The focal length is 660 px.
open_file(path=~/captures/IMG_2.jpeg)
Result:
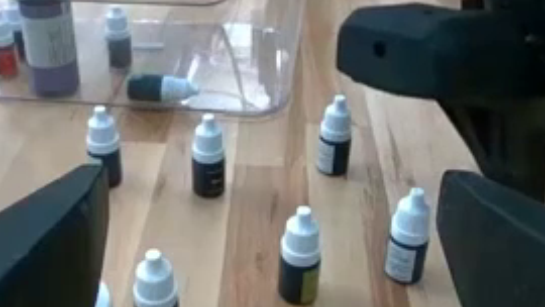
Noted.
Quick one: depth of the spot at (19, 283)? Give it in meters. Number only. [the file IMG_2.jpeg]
0.071

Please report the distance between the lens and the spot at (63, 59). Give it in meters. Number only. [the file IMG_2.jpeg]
0.435

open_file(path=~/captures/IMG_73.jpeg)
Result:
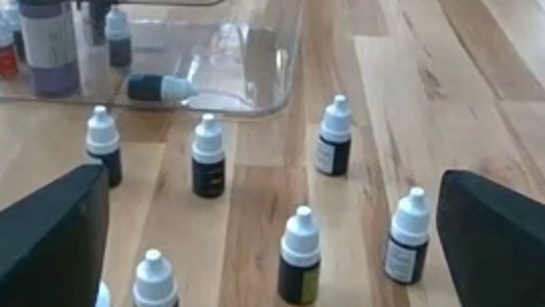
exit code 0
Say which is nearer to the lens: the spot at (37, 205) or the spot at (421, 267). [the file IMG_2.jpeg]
spot at (37, 205)

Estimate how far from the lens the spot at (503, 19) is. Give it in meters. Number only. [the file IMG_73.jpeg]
0.604

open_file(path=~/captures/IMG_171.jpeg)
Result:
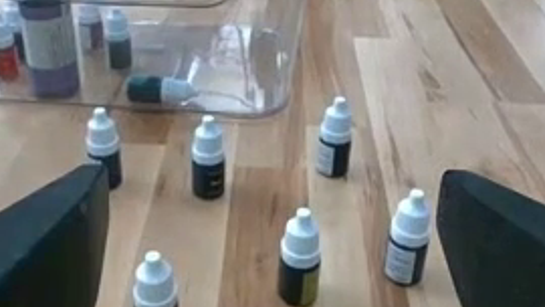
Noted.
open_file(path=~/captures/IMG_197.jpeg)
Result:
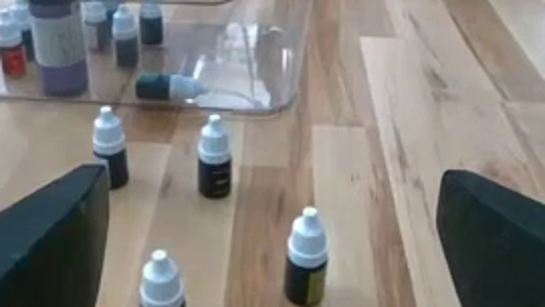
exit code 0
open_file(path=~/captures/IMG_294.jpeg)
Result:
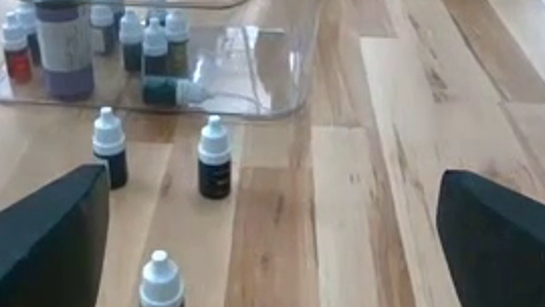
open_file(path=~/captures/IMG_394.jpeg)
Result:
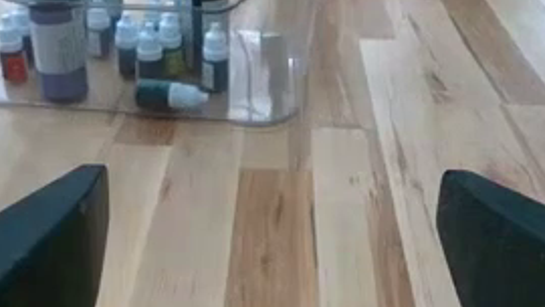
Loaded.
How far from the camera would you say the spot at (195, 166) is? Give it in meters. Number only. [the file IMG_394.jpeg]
0.395

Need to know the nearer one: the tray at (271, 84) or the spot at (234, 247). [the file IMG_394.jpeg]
spot at (234, 247)

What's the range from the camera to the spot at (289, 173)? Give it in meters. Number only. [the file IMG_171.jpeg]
0.391

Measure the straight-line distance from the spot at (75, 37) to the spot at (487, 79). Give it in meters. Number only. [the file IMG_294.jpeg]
0.302

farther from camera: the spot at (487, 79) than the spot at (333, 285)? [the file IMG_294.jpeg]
yes

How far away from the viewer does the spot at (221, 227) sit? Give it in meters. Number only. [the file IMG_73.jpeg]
0.347

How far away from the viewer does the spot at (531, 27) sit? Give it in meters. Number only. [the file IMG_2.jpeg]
0.253

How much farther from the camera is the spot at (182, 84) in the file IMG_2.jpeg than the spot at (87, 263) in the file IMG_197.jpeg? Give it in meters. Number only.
0.344

